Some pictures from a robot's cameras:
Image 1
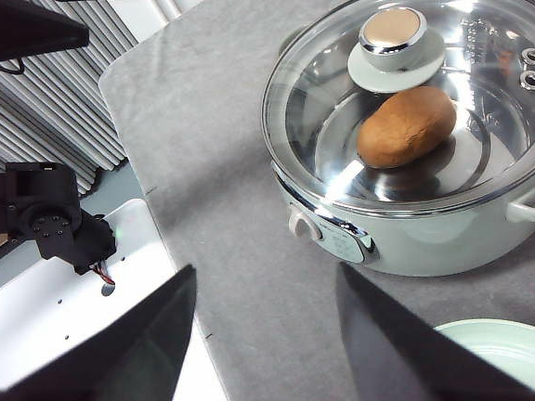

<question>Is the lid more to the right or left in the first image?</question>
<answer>right</answer>
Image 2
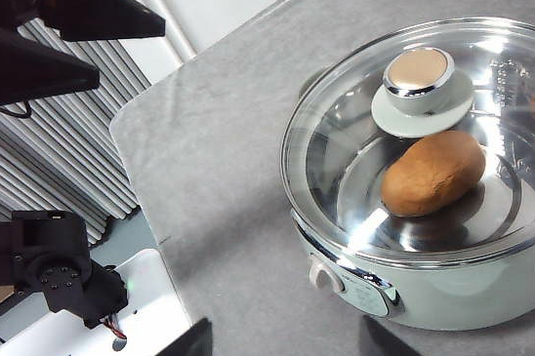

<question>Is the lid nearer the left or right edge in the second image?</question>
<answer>right</answer>
